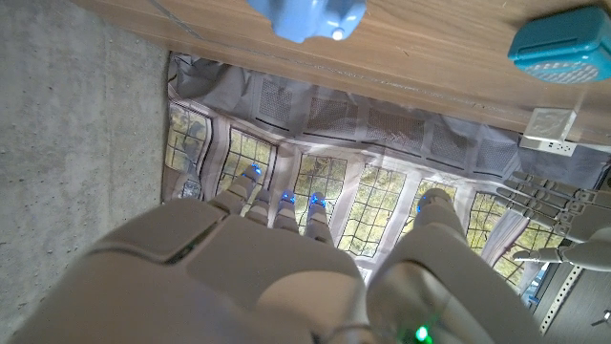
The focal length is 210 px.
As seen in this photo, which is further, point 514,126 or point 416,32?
point 514,126

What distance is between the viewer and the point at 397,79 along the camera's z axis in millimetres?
448

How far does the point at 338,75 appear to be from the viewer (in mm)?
527

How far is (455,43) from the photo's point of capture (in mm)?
241

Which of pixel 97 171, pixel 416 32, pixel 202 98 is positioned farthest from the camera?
pixel 202 98

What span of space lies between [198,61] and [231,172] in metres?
0.358

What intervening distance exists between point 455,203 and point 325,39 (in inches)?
31.43

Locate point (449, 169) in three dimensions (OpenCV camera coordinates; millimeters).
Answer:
(520, -34, 790)

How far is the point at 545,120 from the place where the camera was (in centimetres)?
41.6

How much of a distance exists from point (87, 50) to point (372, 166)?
0.786 m

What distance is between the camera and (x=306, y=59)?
1.447ft

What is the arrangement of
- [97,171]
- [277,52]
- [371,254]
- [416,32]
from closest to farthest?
[416,32]
[277,52]
[97,171]
[371,254]

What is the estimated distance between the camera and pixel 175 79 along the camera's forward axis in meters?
0.716

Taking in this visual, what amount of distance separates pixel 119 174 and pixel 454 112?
1.023m

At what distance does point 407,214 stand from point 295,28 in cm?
79.4

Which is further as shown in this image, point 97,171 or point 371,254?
point 371,254

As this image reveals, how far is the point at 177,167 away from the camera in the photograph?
764 mm

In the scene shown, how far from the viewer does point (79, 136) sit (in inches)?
18.60

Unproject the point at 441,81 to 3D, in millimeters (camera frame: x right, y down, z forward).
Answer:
(247, -169, 397)

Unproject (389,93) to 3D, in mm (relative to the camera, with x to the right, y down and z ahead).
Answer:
(224, -224, 596)

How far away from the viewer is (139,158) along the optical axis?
0.674m

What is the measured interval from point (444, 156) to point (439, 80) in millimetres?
473

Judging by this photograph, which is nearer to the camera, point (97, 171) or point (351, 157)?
point (97, 171)
